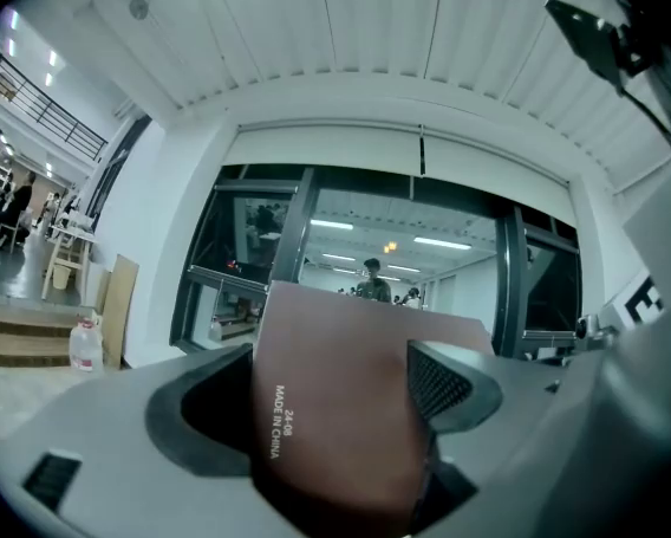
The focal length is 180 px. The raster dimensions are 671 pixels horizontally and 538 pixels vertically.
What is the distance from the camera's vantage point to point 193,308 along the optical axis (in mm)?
1301

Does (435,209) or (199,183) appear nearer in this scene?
(199,183)

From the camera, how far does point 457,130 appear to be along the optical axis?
991 mm

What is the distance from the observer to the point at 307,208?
122.4cm

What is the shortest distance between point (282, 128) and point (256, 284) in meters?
1.333

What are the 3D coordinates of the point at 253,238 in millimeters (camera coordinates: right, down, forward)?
(-605, -224, 1217)

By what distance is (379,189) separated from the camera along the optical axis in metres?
1.336

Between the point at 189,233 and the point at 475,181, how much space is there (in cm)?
219.8

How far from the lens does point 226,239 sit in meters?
1.263

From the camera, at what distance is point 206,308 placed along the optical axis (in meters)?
1.449

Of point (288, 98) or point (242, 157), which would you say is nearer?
point (288, 98)

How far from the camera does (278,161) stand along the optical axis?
1.175m

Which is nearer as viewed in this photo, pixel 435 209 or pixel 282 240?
pixel 282 240

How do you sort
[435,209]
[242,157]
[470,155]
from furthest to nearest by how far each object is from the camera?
1. [435,209]
2. [242,157]
3. [470,155]

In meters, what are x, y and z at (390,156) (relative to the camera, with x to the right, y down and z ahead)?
(0.393, -0.780, 1.081)

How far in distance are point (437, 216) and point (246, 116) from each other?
314.6 centimetres

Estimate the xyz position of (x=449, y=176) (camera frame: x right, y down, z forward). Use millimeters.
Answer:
(784, -615, 1006)

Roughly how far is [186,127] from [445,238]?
4.474 meters

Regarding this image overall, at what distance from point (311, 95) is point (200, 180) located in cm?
111.7

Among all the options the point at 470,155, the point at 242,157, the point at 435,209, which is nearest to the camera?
the point at 470,155

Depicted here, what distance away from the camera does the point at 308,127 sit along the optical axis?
1.203 m

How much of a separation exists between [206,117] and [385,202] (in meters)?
2.745

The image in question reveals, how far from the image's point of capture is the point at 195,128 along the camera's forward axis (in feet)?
3.786
